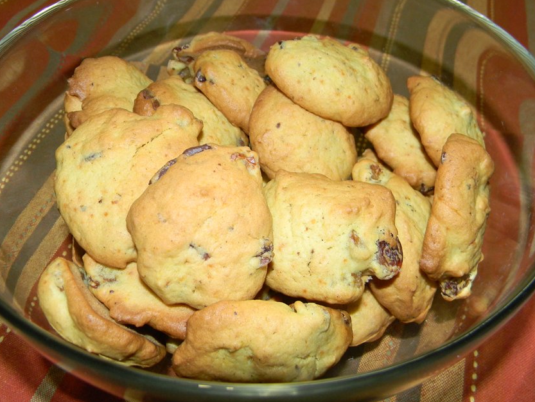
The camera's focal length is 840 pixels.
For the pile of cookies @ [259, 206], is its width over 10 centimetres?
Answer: Yes.
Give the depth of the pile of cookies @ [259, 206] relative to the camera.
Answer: Around 33.8 centimetres.
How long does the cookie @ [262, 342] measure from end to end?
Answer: around 6.7 centimetres
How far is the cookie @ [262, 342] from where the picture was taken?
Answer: That's 30.9 centimetres.
